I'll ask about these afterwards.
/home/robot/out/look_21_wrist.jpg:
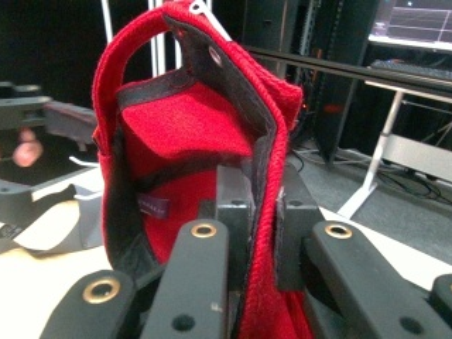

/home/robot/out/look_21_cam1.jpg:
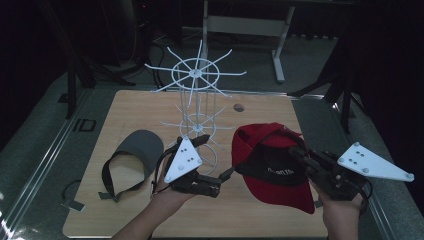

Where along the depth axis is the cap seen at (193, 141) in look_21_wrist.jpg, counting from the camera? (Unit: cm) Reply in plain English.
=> The camera is 13.5 cm from the cap seen at (193, 141) in look_21_wrist.jpg.
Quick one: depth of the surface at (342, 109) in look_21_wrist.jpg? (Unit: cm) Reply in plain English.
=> It's roughly 170.8 cm from the lens.
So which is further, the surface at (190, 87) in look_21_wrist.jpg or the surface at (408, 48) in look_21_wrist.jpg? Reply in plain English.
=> The surface at (408, 48) in look_21_wrist.jpg is more distant.
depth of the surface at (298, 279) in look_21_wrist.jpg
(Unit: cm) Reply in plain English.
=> Somewhere near 8.4 cm.
